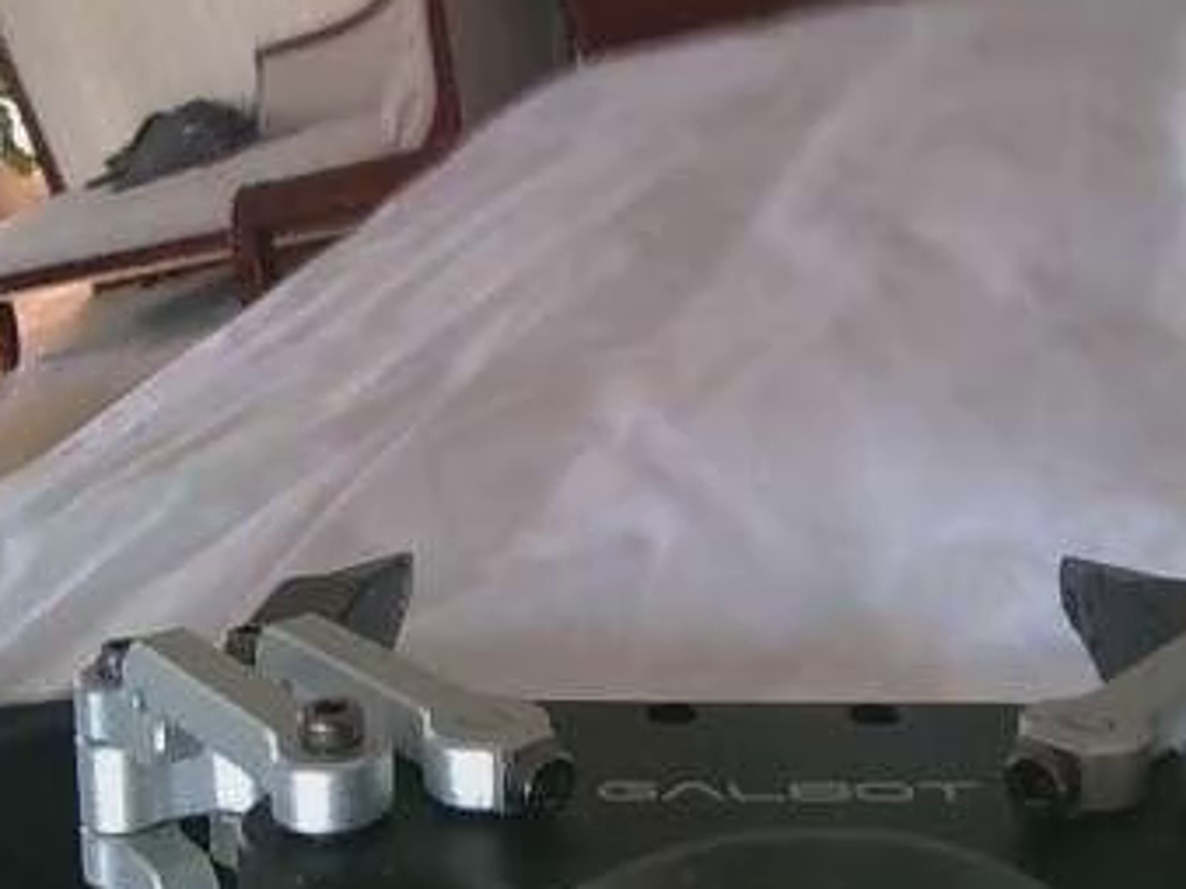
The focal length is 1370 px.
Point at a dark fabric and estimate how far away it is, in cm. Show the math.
Position in the image: (194, 134)
Edge pixels: (110, 160), (250, 117)
Size in the image = √((250 - 110)² + (160 - 117)²) = 146 px
Real size ≈ 43.4 cm
Depth = focal length × real size / size in the image = 1370 × 43.4 / 146 = 407.2 cm
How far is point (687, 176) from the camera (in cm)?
103.0
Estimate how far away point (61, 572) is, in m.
0.67
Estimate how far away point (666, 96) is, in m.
1.38
